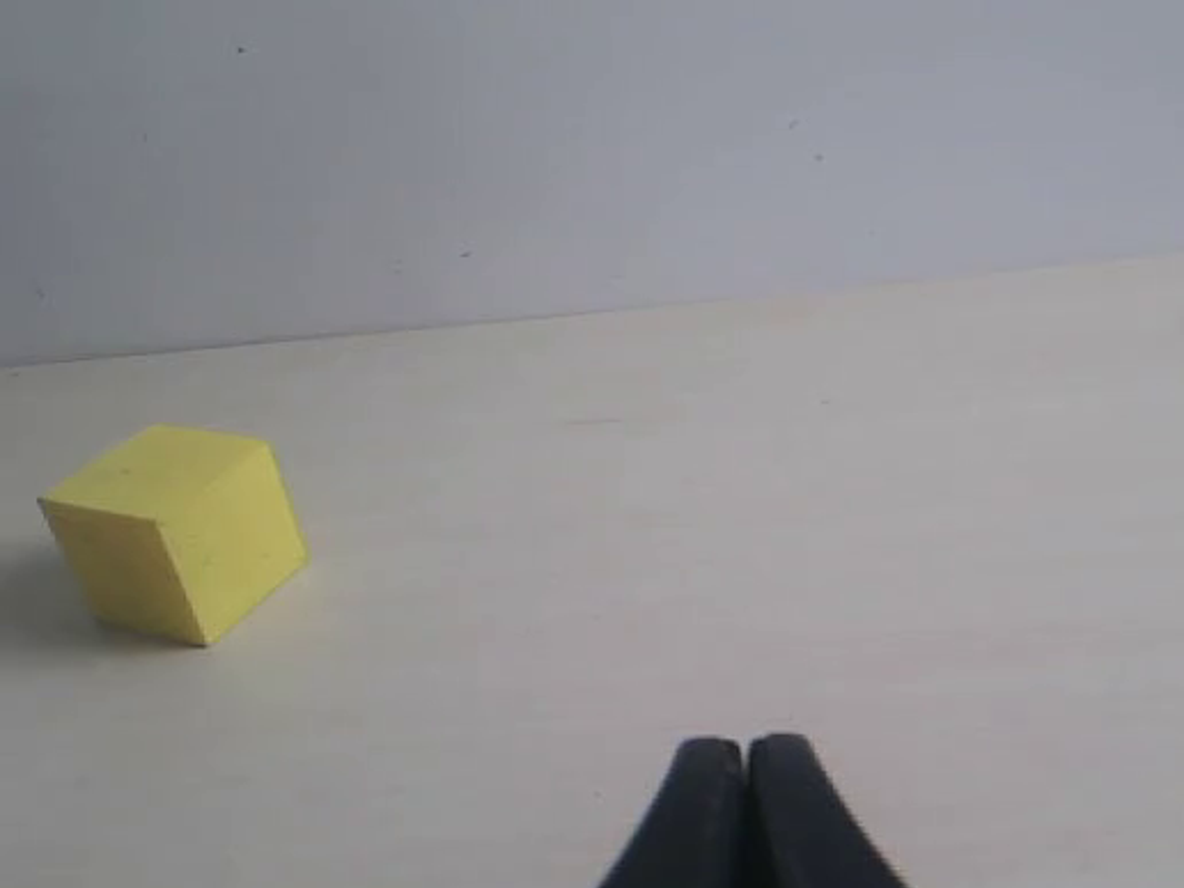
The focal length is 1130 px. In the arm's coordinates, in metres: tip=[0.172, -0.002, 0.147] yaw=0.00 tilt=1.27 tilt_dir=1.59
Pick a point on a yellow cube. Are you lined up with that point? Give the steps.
Yellow cube: at (175, 528)
Where the gripper would land if it went straight down: below the picture
Error right in the picture ≈ -0.212 m
Error up in the picture ≈ 0.252 m
Picture right, in the arm's axes = (cos(yaw), sin(yaw)) = (cos(0.00), sin(0.00)) = (1.000, 0.000)
Picture up, in the arm's axes = (-sin(yaw), cos(yaw)) = (0.000, 1.000)
Move = error right * picture right + error up * picture up = -0.212 * (1.000, 0.000) + 0.252 * (0.000, 1.000) = (-0.212, 0.252) m
New position = tip + move = (0.172, -0.002) + (-0.212, 0.252) = (-0.040, 0.250) m
Length of the move = sqrt((-0.212)^2 + 0.252^2) = 0.329 m
Lined up (within 0.02 m)? 0.329 >= 0.02, so no
